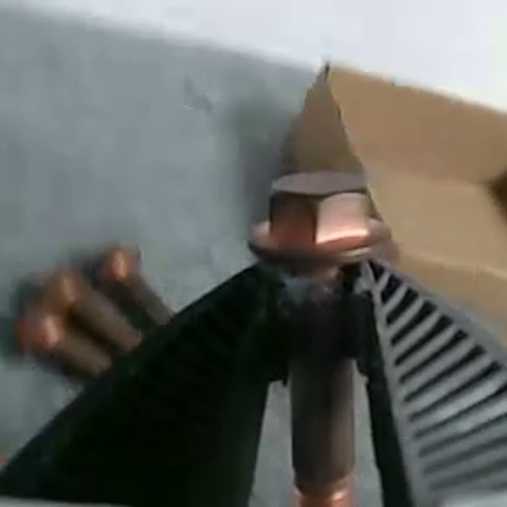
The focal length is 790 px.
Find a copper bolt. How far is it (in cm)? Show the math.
Pixel: (118, 271)
Endpoints: (103, 254), (160, 297)
Span in pixels = sqrt((160 - 103)**2 + (297 - 254)**2) = 71 px
Actual span ~ 2.9 cm
Depth = focal length * actual span / span in pixels = 790 * 2.9 / 71 = 32.3 cm
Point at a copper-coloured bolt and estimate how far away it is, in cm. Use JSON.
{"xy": [67, 295], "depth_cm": 28.6}
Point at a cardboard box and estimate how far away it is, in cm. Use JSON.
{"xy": [500, 216], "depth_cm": 46.8}
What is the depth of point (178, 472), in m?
0.085
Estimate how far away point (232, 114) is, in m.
0.486
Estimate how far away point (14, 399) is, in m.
0.251
